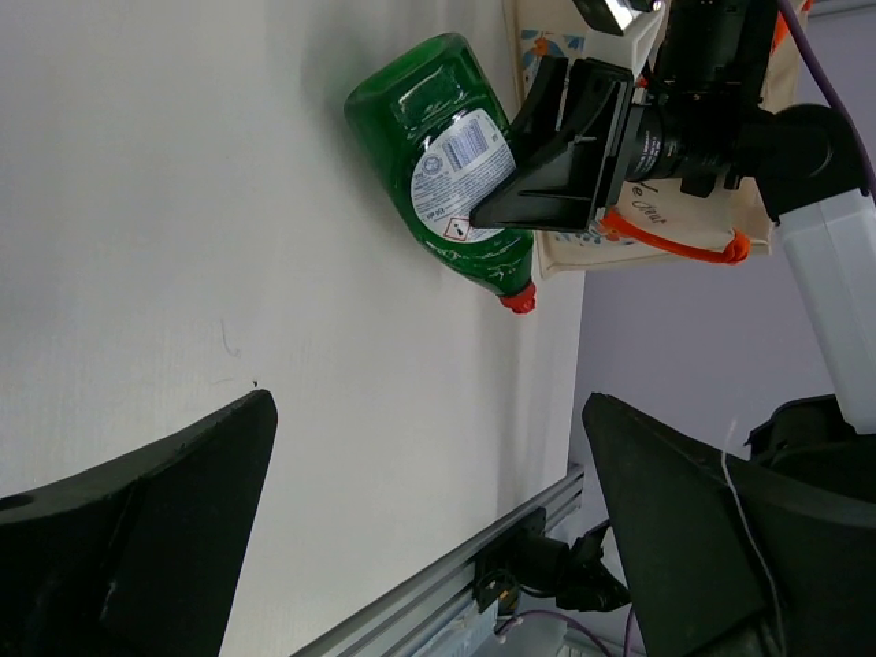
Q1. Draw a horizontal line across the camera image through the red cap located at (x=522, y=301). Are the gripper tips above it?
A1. No

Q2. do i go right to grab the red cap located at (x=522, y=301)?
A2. Yes

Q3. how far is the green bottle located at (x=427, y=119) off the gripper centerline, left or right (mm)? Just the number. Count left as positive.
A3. 7

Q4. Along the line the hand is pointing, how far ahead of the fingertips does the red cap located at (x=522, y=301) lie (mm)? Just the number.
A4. 208

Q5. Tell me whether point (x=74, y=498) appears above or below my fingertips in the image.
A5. Below

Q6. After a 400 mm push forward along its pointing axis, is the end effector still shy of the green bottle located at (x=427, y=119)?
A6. No

